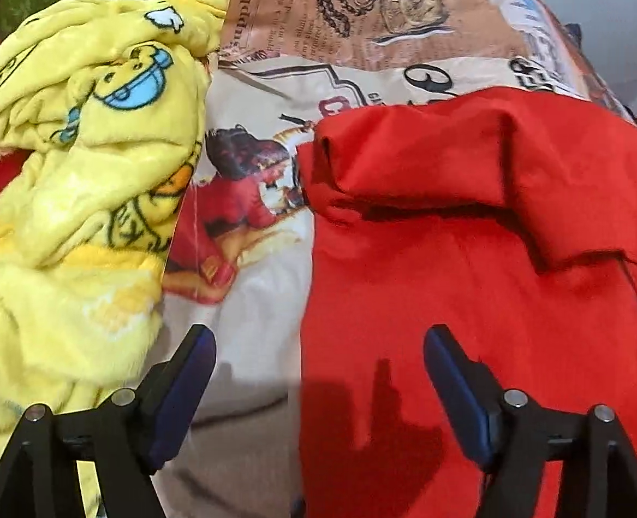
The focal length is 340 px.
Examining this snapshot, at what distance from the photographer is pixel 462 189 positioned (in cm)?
20.8

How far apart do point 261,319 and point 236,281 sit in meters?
0.040

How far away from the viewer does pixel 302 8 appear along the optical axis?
310 millimetres

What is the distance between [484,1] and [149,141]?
20.82 inches

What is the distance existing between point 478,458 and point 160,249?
0.210 m

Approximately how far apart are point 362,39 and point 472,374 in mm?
419

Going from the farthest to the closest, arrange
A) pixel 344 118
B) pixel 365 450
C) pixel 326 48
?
pixel 326 48 → pixel 344 118 → pixel 365 450

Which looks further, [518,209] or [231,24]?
[231,24]

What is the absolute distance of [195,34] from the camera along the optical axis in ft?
0.869

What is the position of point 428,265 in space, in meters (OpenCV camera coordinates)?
(0.068, 0.004, 0.201)

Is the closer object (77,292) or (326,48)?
(77,292)

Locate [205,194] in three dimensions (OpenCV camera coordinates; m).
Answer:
(-0.088, -0.050, 0.247)

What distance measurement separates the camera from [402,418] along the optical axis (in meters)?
0.157

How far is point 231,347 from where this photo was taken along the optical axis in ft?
0.671

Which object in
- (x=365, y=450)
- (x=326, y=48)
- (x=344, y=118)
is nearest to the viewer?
(x=365, y=450)

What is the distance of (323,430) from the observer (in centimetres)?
16.3

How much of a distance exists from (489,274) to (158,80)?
0.270m

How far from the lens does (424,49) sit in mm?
352

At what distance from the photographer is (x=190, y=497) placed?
6.37 inches

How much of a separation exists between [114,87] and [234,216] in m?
0.144

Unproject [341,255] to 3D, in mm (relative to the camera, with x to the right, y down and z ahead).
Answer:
(16, -2, 229)

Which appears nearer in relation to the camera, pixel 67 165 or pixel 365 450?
pixel 365 450

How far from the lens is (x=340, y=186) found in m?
0.239
